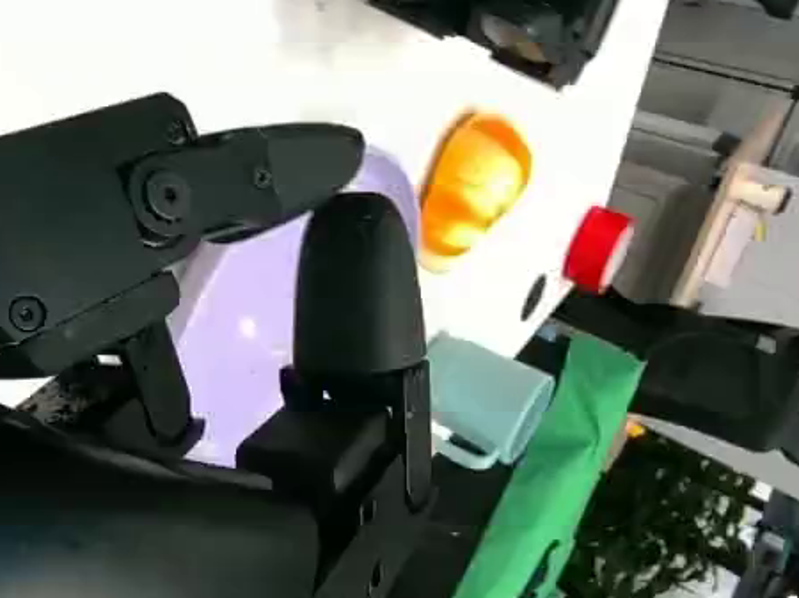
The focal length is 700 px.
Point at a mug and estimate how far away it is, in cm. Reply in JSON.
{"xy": [489, 400], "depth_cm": 52.9}
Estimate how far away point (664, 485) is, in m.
4.168
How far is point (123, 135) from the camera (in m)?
0.080
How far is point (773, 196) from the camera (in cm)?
204.6
